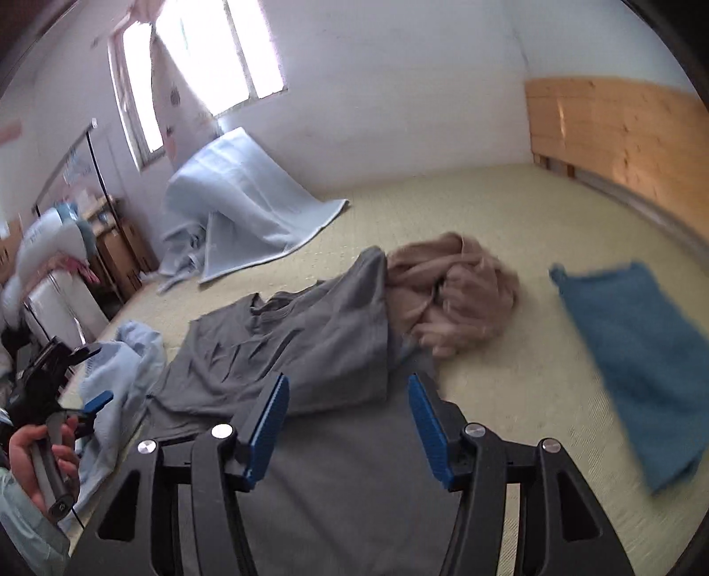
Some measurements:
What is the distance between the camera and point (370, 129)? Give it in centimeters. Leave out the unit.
101.3
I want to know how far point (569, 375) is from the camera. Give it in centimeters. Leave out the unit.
24.5
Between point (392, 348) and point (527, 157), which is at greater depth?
point (527, 157)
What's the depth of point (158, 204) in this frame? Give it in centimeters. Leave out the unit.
118.7
